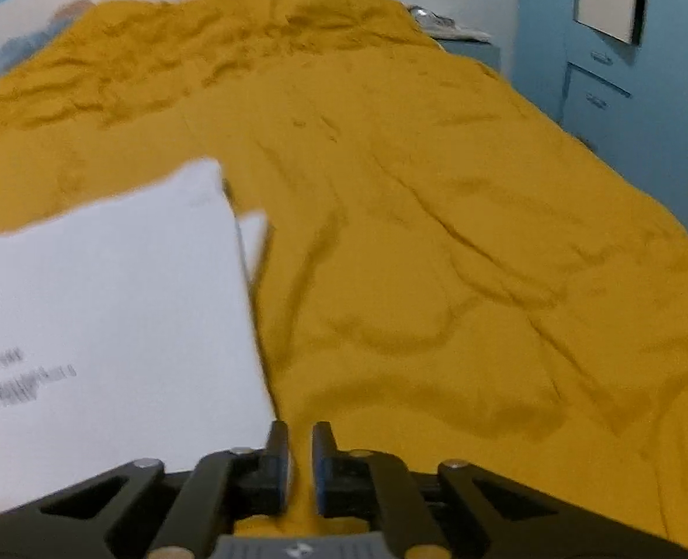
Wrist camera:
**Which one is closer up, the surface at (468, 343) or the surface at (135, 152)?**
the surface at (468, 343)

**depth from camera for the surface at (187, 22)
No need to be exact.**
105cm

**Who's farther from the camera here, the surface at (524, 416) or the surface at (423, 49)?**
the surface at (423, 49)

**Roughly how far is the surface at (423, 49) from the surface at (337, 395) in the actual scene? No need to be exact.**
96cm

